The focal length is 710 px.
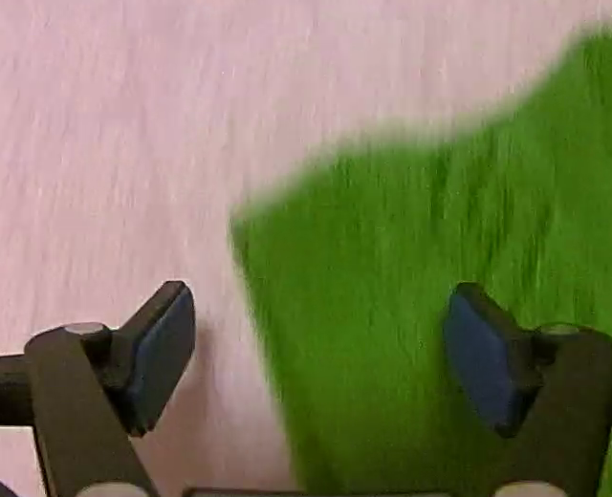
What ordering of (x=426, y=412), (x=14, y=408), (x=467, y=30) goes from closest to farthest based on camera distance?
1. (x=14, y=408)
2. (x=426, y=412)
3. (x=467, y=30)

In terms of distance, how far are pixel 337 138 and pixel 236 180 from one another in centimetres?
3.5

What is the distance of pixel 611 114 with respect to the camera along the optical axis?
0.226 metres

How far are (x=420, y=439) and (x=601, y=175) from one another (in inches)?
4.00

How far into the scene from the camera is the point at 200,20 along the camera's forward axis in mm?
245

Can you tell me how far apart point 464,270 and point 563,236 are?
1.33 inches

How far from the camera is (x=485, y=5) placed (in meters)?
0.247

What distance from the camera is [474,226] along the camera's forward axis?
0.708ft

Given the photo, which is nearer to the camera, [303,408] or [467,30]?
[303,408]

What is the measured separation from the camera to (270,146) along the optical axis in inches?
8.96

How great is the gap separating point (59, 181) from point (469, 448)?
149 millimetres

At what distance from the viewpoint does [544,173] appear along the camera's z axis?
221 mm

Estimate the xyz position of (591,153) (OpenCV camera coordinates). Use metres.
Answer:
(0.093, -0.029, 0.222)

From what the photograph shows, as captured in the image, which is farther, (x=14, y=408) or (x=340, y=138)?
(x=340, y=138)

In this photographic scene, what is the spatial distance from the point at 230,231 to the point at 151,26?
0.275 ft

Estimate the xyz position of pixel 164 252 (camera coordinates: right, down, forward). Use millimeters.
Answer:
(-42, 2, 216)

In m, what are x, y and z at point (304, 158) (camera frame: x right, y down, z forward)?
(0.000, -0.028, 0.226)

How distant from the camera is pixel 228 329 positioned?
20.8 centimetres

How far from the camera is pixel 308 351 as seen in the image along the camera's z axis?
0.673 ft

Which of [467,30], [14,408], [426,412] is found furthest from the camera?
[467,30]

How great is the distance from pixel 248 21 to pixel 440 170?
0.086 meters

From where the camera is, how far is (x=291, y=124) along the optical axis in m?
0.230

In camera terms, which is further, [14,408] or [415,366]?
[415,366]
